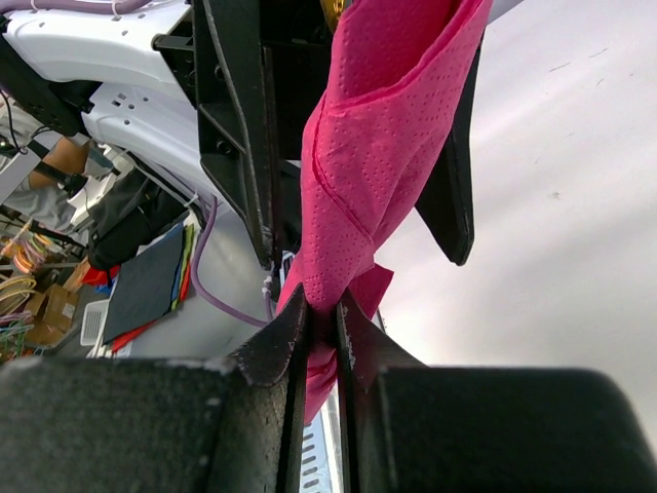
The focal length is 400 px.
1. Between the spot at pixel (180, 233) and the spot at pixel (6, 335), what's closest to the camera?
spot at pixel (180, 233)
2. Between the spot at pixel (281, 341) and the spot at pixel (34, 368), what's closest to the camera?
spot at pixel (34, 368)
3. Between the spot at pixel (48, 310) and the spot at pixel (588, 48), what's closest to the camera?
spot at pixel (588, 48)
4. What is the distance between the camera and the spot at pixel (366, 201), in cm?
10.3
